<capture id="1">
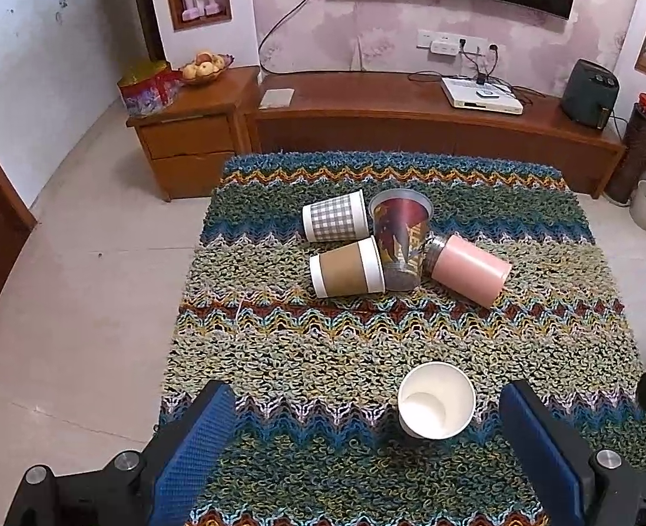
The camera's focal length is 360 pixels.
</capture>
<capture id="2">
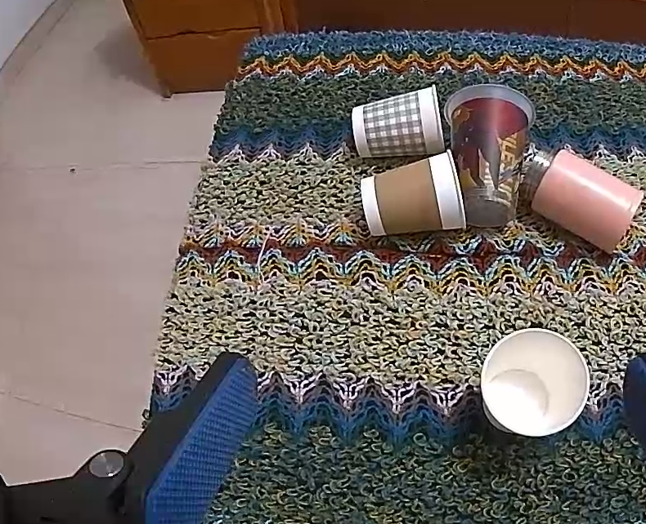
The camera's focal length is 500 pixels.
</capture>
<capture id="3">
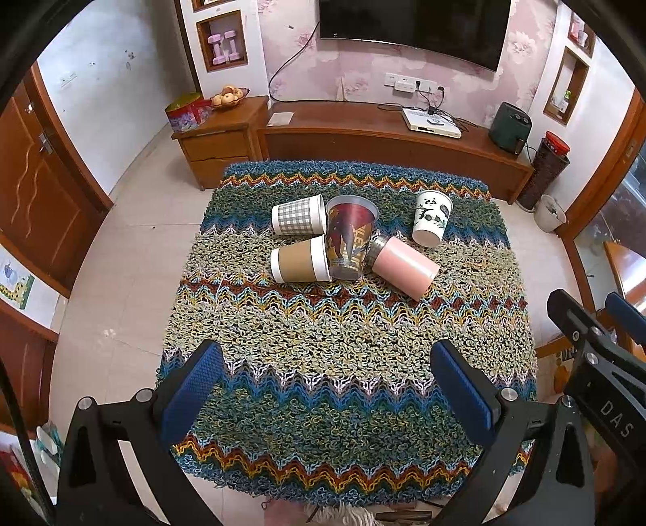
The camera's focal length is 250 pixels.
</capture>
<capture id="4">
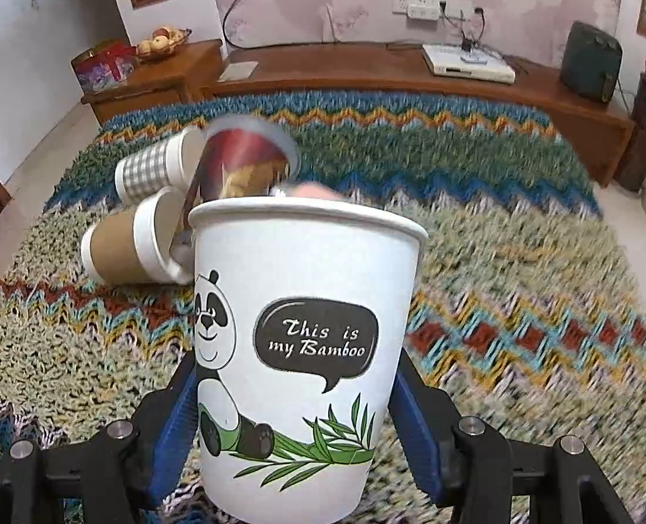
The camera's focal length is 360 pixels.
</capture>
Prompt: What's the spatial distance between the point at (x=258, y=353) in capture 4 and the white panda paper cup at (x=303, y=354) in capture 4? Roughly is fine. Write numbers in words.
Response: one centimetre

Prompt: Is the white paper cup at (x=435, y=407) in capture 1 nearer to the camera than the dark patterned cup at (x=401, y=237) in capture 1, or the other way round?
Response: the white paper cup

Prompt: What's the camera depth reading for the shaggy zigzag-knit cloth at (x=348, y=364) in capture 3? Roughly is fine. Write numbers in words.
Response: thirty-three centimetres

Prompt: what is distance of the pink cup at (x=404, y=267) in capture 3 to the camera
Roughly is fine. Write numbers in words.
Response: thirty-four centimetres

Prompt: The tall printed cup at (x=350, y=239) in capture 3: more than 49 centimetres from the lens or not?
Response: no

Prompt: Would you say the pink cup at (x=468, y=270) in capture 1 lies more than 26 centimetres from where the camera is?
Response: yes

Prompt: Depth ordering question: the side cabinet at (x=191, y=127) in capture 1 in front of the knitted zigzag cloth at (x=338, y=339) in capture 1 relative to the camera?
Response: no

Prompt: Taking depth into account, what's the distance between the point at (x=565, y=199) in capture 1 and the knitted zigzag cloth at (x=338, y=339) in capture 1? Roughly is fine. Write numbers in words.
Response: forty-nine centimetres

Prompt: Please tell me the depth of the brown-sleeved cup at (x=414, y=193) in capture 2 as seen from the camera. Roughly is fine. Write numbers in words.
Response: forty-one centimetres

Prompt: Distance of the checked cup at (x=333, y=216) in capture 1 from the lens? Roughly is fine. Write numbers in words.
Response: forty-eight centimetres

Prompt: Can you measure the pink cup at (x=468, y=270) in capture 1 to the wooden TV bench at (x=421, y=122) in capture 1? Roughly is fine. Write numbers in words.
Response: one hundred ten centimetres

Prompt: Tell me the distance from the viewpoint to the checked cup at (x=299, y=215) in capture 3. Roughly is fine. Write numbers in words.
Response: thirty-nine centimetres

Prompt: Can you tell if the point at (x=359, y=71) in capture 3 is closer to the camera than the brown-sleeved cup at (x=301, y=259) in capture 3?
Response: no

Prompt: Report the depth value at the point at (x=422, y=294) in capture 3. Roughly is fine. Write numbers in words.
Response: thirty-three centimetres

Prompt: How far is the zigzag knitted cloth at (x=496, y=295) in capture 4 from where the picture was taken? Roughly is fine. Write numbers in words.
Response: twenty-five centimetres

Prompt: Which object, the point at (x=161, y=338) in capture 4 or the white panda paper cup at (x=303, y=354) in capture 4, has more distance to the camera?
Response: the point at (x=161, y=338) in capture 4

